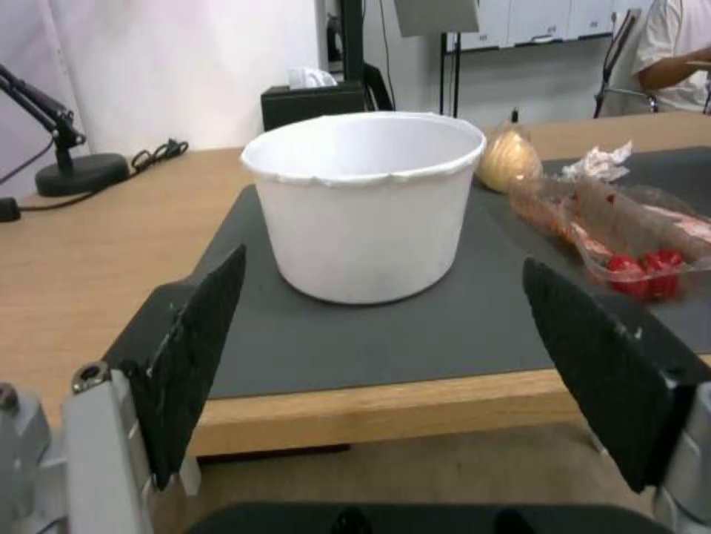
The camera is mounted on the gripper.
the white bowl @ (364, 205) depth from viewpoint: 272 mm
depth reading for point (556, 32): 2689 mm
